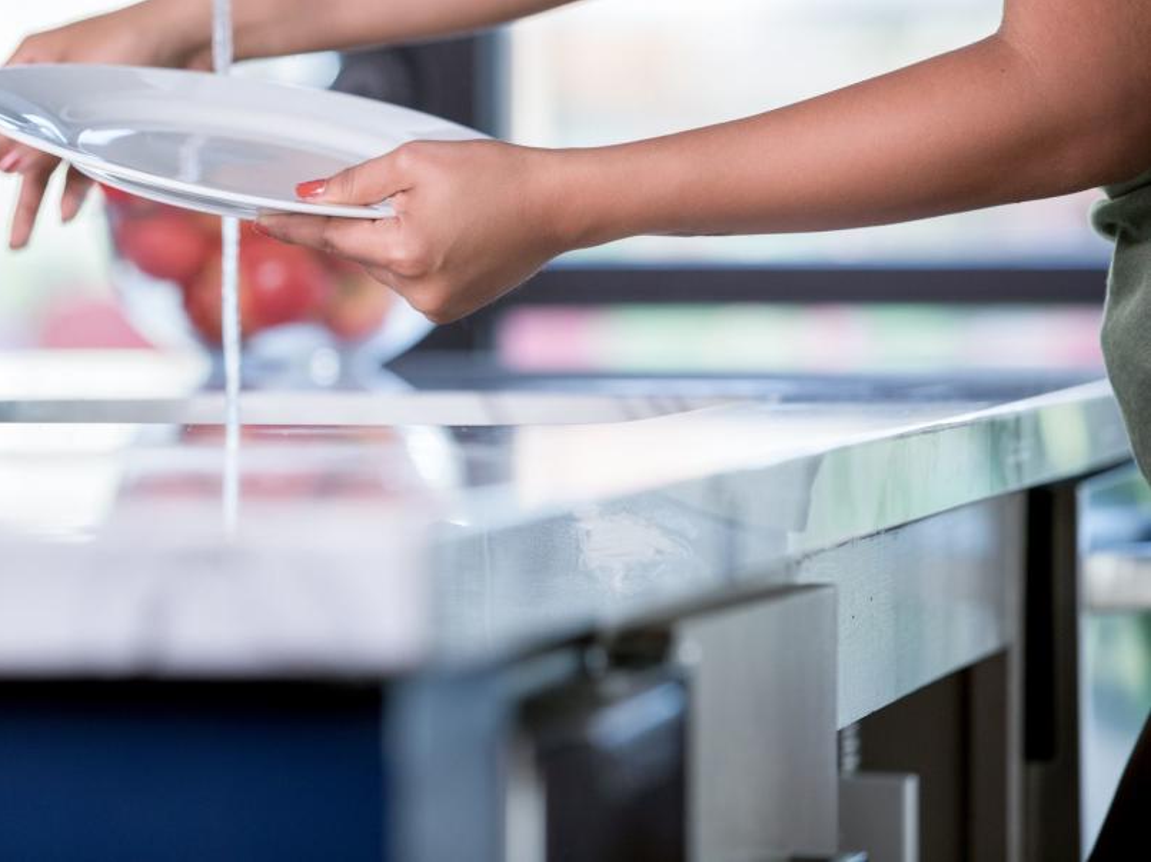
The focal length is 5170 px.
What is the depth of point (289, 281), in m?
3.022
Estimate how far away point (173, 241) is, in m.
3.041
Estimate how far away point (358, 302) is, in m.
3.026
